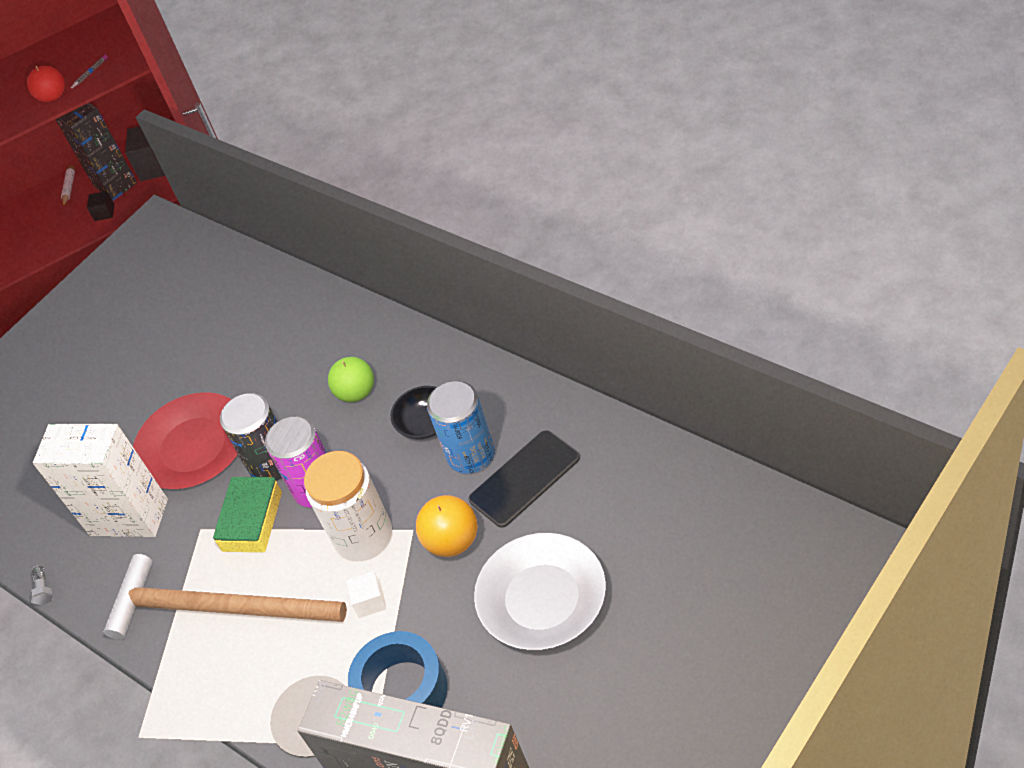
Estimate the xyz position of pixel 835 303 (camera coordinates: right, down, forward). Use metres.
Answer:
(0.666, -0.166, 2.839)

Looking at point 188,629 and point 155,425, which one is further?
point 155,425

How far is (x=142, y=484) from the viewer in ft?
5.945

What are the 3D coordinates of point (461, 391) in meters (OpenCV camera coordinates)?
(-0.064, 0.009, 1.746)

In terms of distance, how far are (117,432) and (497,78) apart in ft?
6.514

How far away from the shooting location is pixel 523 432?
1.842 m

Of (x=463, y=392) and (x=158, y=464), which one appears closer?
(x=463, y=392)

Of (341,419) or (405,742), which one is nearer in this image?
(405,742)

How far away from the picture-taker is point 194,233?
2210mm

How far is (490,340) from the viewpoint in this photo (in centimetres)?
203.6

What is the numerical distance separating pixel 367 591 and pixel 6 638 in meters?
1.318

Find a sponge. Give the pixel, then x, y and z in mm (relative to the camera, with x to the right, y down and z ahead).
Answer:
(247, 514), at (-344, 170, 1796)

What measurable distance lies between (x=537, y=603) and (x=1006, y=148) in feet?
6.171

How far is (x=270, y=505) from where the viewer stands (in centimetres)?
181.1

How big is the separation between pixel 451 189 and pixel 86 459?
1686mm

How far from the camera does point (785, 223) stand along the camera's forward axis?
3003 mm

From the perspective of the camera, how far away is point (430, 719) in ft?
4.738

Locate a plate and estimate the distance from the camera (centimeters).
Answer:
(185, 441), 193.5 centimeters

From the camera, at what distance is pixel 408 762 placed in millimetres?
1432
